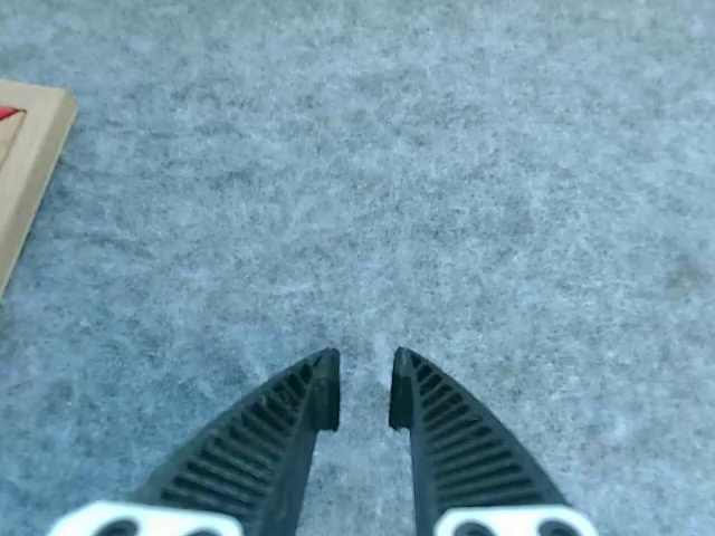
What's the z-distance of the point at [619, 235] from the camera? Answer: 172 mm
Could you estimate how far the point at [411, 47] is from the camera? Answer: 194 mm
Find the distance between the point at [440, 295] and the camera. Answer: 164 mm
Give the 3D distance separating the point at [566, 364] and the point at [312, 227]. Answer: 93 mm
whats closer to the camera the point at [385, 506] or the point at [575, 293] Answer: the point at [385, 506]
